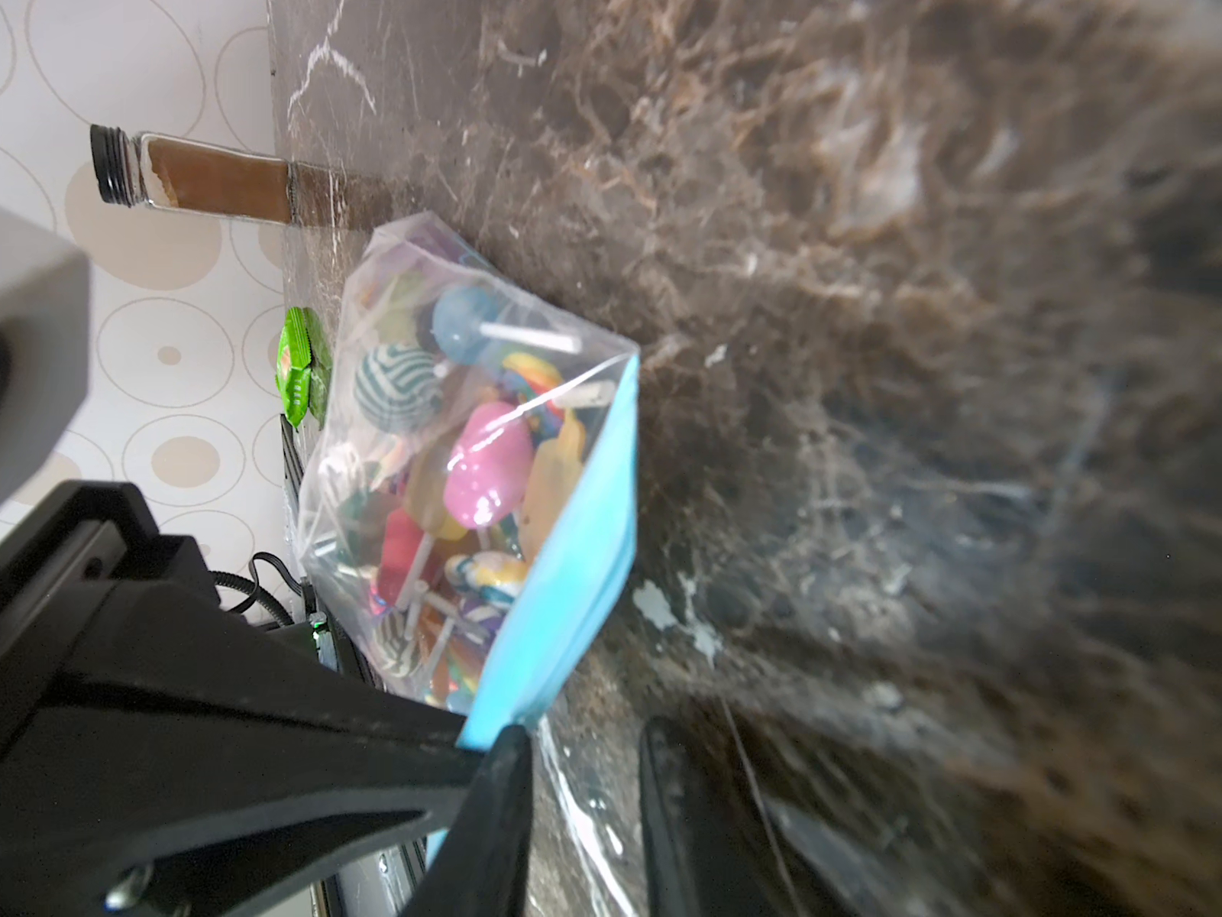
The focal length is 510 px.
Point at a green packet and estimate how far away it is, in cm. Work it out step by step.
Position in the image: (295, 354)
Opposite edges: (290, 423), (298, 307)
Span in the image = sqrt((298 - 290)^2 + (423 - 307)^2) = 116 px
Physical span ≈ 8.8 cm
Depth = focal length * physical span / span in the image = 510 * 8.8 / 116 = 38.7 cm
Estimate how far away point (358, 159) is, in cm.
22.3
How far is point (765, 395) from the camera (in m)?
0.071
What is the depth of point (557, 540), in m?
0.088
